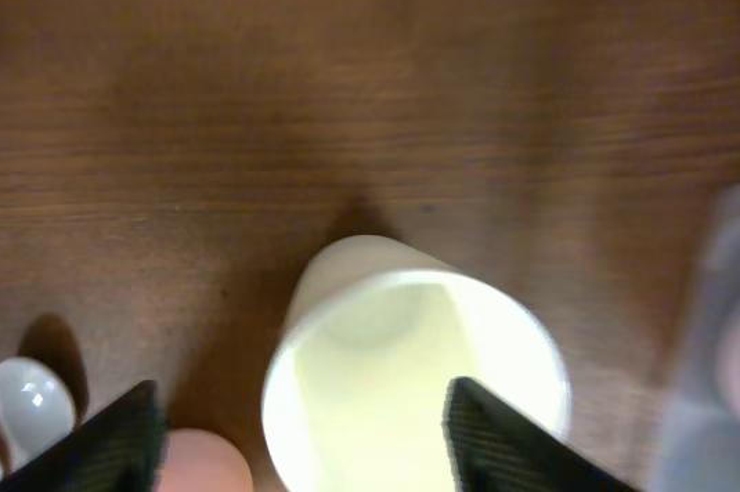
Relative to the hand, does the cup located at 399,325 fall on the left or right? Right.
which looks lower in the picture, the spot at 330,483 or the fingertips The spot at 330,483.
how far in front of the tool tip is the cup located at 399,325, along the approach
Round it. 4 in.
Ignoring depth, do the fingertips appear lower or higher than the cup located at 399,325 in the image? Lower.
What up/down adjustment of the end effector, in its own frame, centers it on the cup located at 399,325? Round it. 2 in down.
